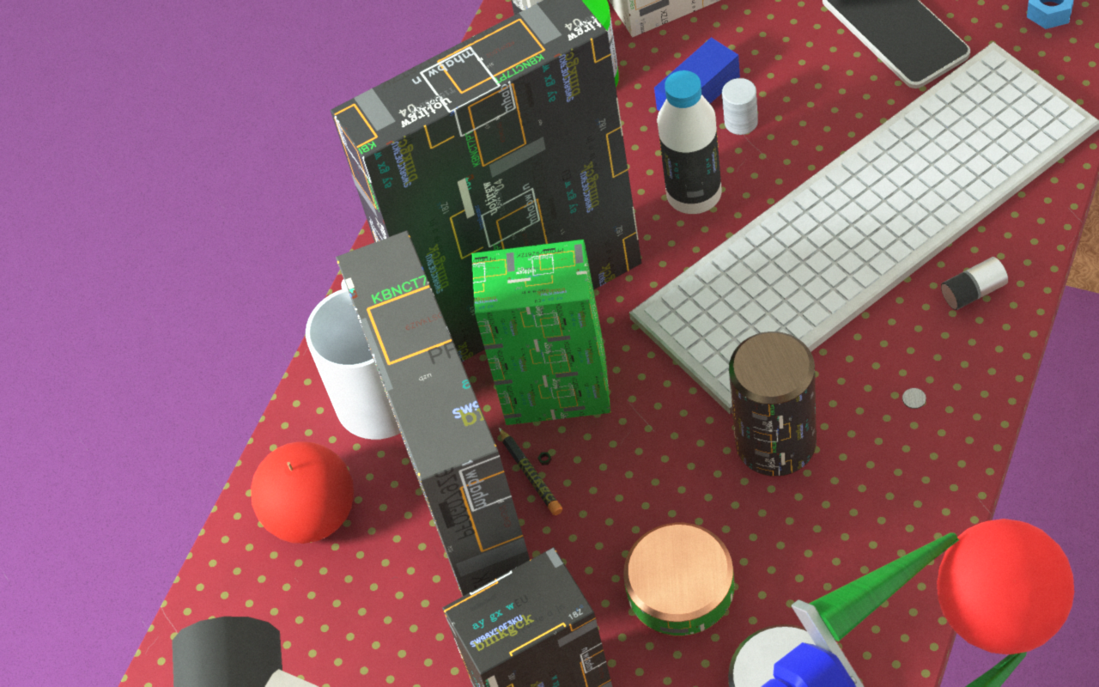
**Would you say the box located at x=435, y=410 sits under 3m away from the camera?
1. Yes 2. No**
1

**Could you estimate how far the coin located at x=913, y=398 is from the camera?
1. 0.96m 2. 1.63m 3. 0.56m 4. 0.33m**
2

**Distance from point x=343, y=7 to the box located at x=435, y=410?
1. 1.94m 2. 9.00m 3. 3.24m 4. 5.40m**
1

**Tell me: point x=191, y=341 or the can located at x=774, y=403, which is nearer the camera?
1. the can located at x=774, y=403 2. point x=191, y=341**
1

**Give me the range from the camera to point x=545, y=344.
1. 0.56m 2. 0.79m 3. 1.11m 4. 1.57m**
4

